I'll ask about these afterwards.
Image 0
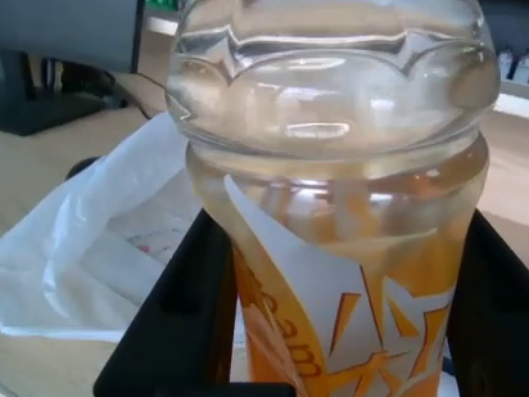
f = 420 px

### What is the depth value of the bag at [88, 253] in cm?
37.1 cm

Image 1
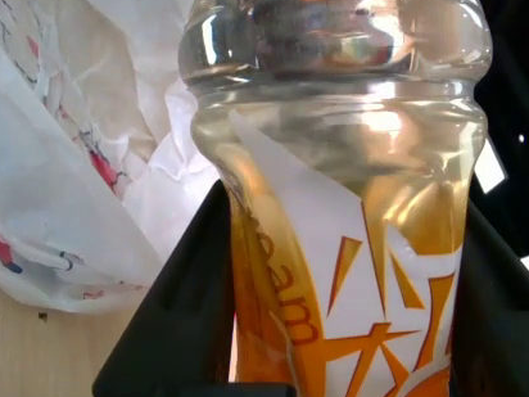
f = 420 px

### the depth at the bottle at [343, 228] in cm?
7.9 cm

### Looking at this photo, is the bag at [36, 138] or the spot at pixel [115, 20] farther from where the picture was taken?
the spot at pixel [115, 20]

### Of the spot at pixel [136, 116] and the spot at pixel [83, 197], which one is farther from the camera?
the spot at pixel [136, 116]

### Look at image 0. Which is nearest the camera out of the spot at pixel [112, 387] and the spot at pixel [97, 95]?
the spot at pixel [112, 387]

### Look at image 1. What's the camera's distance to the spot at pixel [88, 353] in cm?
22.7 cm

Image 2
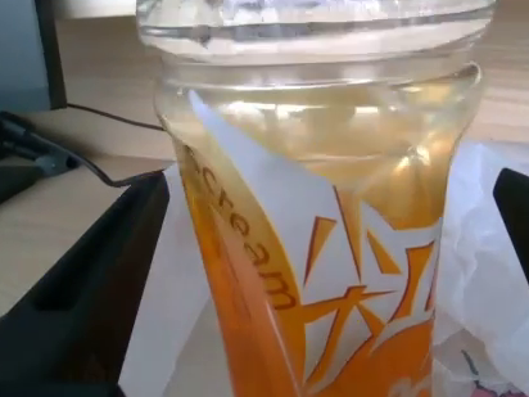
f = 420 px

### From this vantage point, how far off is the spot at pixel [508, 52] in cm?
29.8 cm

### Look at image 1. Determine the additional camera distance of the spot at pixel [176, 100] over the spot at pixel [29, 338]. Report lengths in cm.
20.8 cm

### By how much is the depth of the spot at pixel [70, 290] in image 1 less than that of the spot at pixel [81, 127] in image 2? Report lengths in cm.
29.6 cm

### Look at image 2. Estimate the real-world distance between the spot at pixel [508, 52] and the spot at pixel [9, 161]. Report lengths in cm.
51.9 cm

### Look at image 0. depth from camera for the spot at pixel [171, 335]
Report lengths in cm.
7.6 cm

